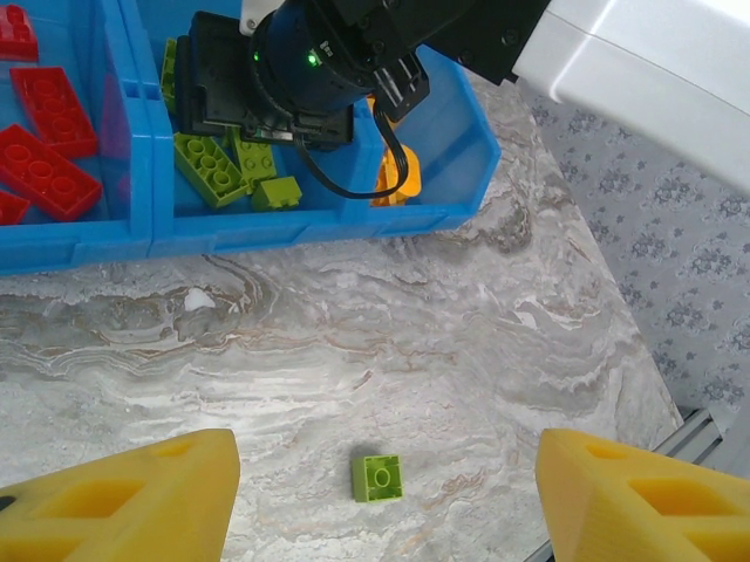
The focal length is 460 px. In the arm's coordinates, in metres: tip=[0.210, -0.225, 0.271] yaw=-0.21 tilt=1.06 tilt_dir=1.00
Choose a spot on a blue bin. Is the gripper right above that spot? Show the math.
Blue bin: pixel (82, 34)
Going straight down, the gripper lands at: (171, 508)
Gap right in the image ~ -0.134 m
Gap up in the image ~ 0.301 m
Image right, in the arm's axes = (cos(yaw), sin(yaw)) = (cos(-0.21), sin(-0.21)) = (0.978, -0.208)
Image up, in the arm's axes = (-sin(yaw), cos(yaw)) = (0.208, 0.978)
Move = gap right * image right + gap up * image up = -0.134 * (0.978, -0.208) + 0.301 * (0.208, 0.978) = (-0.068, 0.322) m
Goal = tip + move = (0.210, -0.225) + (-0.068, 0.322) = (0.142, 0.097) m
Distance to move = sqrt((-0.068)**2 + 0.322**2) = 0.329 m
Lined up (within 0.02 m)? 0.329 >= 0.02, so no
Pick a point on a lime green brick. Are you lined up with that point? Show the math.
Lime green brick: pixel (206, 166)
Going straight down, the gripper lands at: (171, 508)
Gap right in the image ~ -0.029 m (measured in the arm's xy plane; from this camera angle, the point appears right of the landing spot)
Gap up in the image ~ 0.246 m
Image right, in the arm's axes = (cos(yaw), sin(yaw)) = (cos(-0.21), sin(-0.21)) = (0.978, -0.208)
Image up, in the arm's axes = (-sin(yaw), cos(yaw)) = (0.208, 0.978)
Move = gap right * image right + gap up * image up = -0.029 * (0.978, -0.208) + 0.246 * (0.208, 0.978) = (0.023, 0.247) m
Goal = tip + move = (0.210, -0.225) + (0.023, 0.247) = (0.233, 0.022) m
Distance to move = sqrt(0.023**2 + 0.247**2) = 0.248 m
Lined up (within 0.02 m)? 0.248 >= 0.02, so no
